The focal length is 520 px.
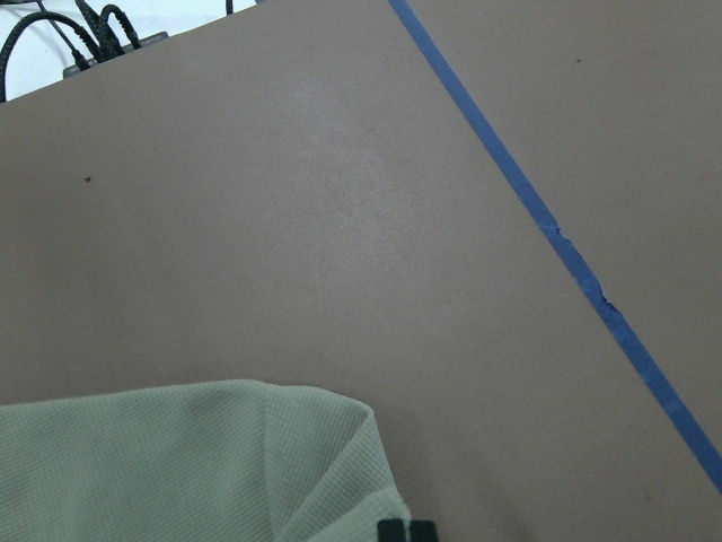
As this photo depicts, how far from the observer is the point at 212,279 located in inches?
10.63

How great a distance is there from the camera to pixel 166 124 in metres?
0.309

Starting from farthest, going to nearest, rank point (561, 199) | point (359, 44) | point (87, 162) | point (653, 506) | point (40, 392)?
point (359, 44) → point (87, 162) → point (561, 199) → point (40, 392) → point (653, 506)

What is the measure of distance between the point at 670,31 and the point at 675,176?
107 millimetres

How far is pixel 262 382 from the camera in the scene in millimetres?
239

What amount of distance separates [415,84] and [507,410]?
0.637 feet

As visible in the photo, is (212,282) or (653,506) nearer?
(653,506)

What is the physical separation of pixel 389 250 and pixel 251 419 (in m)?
0.108

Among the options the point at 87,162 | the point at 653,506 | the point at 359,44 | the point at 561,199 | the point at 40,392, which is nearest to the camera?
the point at 653,506

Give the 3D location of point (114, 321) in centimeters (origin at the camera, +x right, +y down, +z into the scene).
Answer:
(-12.6, 2.6, 26.4)

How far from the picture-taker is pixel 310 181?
0.291 meters

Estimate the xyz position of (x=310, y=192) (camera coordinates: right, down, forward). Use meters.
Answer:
(-0.029, -0.042, 0.288)

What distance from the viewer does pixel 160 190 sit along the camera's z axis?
0.292 metres

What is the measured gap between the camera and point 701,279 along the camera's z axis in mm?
261

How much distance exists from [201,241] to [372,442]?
140mm

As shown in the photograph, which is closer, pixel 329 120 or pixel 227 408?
pixel 227 408

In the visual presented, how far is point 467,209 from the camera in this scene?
0.921ft

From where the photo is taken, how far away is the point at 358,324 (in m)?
0.257

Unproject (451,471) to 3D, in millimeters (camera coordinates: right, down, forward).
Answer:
(40, 90, 231)

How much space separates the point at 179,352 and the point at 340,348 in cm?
7.9

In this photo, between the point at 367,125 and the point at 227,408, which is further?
the point at 367,125

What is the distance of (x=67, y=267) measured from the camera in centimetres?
27.6

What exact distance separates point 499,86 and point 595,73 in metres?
0.058
